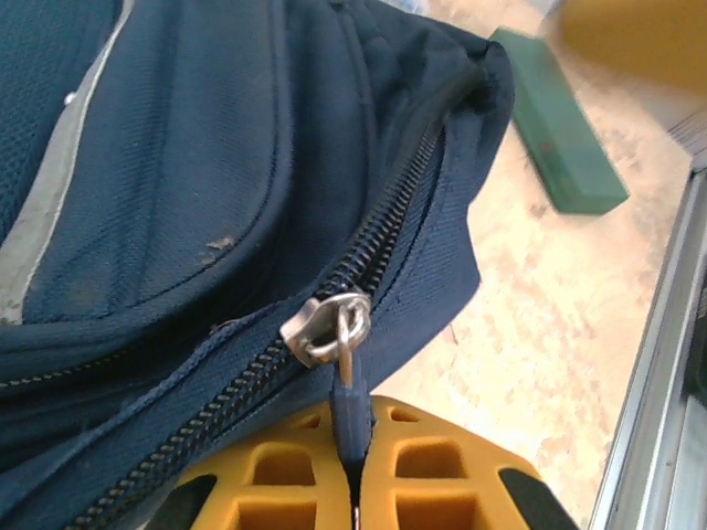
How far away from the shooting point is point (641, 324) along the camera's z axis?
33.7cm

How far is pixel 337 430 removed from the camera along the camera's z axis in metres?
0.067

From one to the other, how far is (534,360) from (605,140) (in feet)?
0.999

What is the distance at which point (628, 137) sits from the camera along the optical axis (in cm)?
48.0

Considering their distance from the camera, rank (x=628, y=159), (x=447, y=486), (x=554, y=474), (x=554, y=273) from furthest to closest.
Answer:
(x=628, y=159), (x=554, y=273), (x=554, y=474), (x=447, y=486)

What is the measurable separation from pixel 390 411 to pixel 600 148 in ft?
1.293

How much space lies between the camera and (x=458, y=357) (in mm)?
252

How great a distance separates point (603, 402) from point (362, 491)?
0.286 metres

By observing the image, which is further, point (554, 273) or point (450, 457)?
point (554, 273)

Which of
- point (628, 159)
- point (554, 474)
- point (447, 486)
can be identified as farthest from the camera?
point (628, 159)

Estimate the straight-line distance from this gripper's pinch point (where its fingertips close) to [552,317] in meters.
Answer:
0.249

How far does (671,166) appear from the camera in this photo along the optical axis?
1.618 feet

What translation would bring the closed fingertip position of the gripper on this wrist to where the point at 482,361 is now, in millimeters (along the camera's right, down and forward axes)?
(79, 25, 163)

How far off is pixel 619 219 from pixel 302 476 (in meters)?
0.418

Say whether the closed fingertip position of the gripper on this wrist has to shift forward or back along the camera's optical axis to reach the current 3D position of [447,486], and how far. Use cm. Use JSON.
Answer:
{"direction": "back", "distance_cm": 3.4}

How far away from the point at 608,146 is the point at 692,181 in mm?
149

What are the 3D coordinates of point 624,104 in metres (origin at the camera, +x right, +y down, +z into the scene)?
(0.336, -0.192, 0.519)

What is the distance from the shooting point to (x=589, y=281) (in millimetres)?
334

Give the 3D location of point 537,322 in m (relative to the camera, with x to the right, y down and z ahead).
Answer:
(0.127, 0.041, 0.290)

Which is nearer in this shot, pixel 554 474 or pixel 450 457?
pixel 450 457

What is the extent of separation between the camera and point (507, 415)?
0.810 ft

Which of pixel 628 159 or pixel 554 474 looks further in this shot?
pixel 628 159

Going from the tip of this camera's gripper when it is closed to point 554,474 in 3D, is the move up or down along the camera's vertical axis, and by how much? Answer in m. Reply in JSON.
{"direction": "down", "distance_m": 0.086}

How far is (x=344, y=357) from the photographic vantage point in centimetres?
6.5

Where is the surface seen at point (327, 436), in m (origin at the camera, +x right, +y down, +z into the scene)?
(-0.004, 0.030, 0.074)

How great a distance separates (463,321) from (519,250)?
3.49 inches

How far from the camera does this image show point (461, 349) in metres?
0.255
